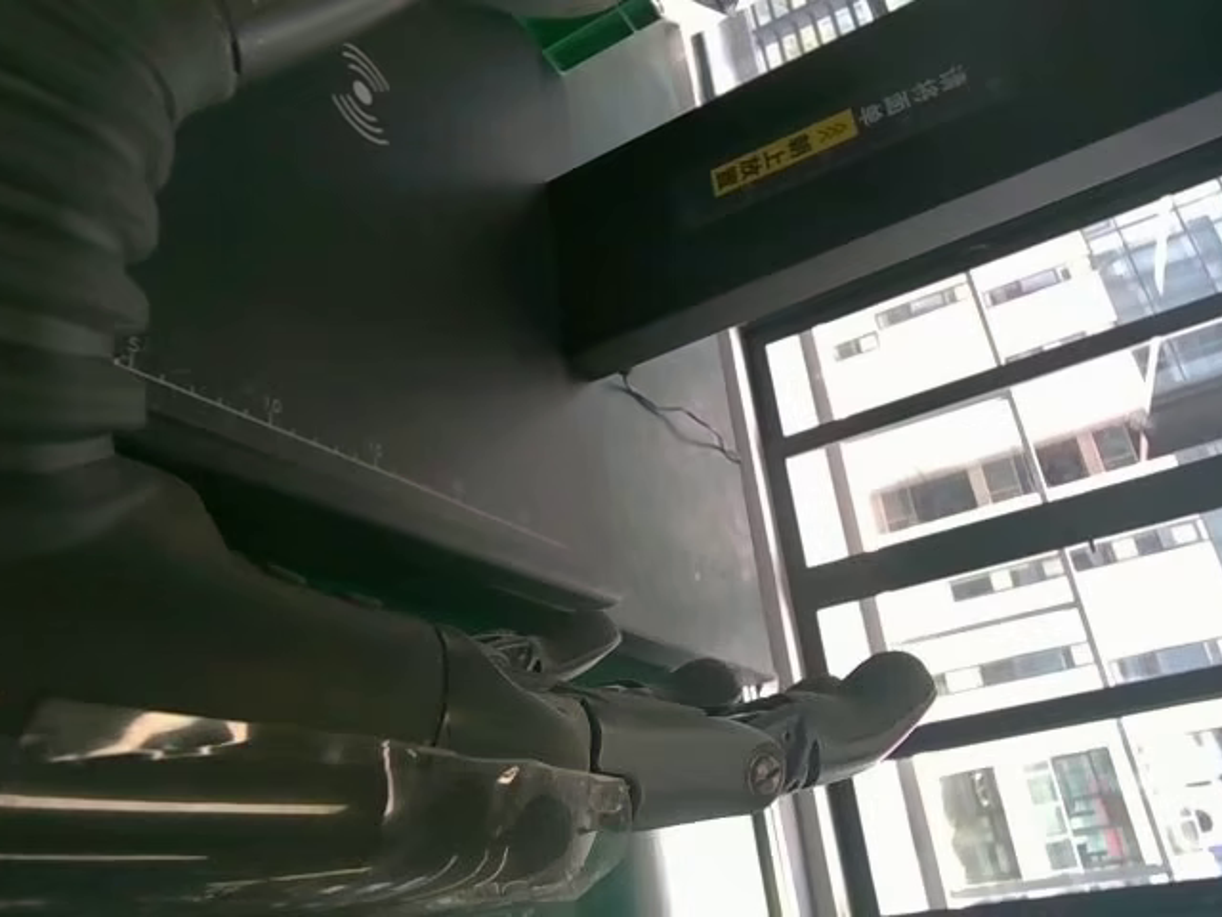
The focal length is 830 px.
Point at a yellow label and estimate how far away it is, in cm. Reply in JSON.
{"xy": [831, 132], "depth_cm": 48.6}
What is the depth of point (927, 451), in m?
3.311
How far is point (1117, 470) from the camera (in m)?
2.927
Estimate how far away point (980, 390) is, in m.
3.276
